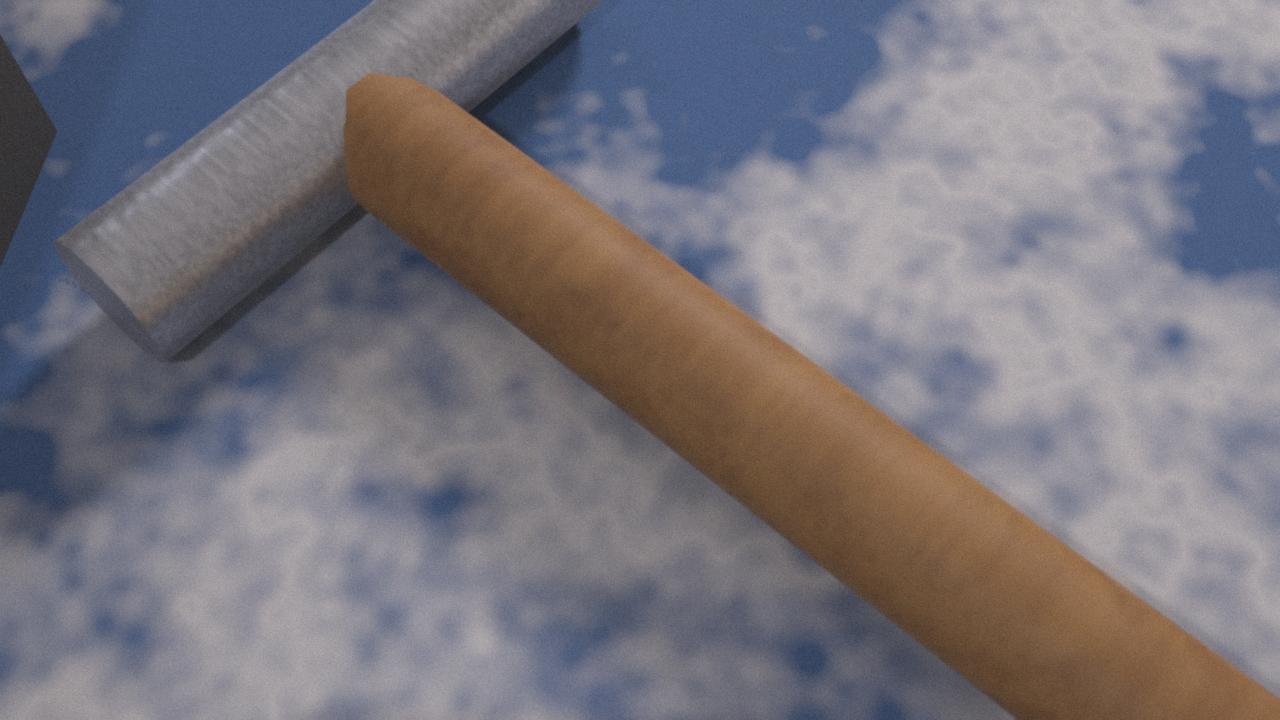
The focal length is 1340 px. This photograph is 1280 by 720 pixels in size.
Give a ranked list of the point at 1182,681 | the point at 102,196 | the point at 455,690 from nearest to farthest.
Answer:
the point at 1182,681 < the point at 455,690 < the point at 102,196

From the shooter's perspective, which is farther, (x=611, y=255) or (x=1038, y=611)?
(x=611, y=255)

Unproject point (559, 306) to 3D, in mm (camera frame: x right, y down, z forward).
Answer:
(-13, -9, 216)

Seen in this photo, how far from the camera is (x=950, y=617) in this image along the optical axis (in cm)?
19.1

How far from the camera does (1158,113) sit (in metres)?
0.263

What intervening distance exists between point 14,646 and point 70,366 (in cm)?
5.0

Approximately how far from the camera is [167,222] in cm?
21.9

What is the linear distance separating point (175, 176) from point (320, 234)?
28 mm

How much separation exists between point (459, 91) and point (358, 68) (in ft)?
0.065

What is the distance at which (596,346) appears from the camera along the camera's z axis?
8.40 inches

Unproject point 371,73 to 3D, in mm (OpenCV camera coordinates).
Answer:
(-47, -50, 235)

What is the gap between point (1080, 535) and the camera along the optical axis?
21.9 cm

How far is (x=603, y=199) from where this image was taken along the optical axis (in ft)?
0.829

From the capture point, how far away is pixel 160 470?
8.86 inches

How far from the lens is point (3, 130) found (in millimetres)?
242

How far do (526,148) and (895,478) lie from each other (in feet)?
0.342

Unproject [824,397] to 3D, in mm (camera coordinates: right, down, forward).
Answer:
(28, 6, 204)

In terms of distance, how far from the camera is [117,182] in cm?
25.5

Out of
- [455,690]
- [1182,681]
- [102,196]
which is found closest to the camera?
[1182,681]

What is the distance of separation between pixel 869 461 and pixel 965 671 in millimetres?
33

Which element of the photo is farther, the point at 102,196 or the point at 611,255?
the point at 102,196

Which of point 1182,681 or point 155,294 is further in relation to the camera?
point 155,294

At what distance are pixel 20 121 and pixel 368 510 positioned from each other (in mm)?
101
